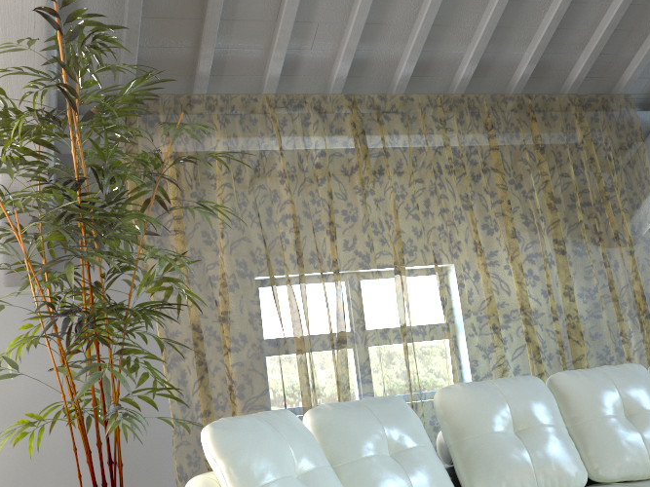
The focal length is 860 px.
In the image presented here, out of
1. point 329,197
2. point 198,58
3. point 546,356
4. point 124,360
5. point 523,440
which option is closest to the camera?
point 523,440

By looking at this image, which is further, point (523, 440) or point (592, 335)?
point (592, 335)

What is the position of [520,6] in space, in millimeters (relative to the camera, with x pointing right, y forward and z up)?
(1185, 5221, 1437)

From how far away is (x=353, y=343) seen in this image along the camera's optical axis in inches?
407

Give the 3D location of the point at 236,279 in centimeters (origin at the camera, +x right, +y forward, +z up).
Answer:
(-101, 986, -40)

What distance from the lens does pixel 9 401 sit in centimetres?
512

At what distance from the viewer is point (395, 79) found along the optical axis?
542 cm

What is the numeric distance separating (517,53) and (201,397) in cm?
1014

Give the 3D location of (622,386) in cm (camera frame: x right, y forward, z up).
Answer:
(111, 330, -53)

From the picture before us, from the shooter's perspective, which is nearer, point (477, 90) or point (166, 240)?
point (477, 90)

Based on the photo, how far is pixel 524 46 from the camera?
5513mm

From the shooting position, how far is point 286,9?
4.70 m

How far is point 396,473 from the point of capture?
9.05ft

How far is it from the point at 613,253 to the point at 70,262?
29.1ft

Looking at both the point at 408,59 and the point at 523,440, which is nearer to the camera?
the point at 523,440

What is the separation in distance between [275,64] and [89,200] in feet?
7.47

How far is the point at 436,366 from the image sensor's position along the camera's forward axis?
33.2ft

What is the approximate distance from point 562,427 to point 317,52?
2.80m

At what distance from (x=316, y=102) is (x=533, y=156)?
2.83 meters

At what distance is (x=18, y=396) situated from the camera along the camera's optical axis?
16.9ft

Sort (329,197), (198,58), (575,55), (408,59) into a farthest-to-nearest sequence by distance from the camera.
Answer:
(329,197) → (575,55) → (408,59) → (198,58)

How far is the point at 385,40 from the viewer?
203 inches

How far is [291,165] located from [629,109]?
14.2 ft
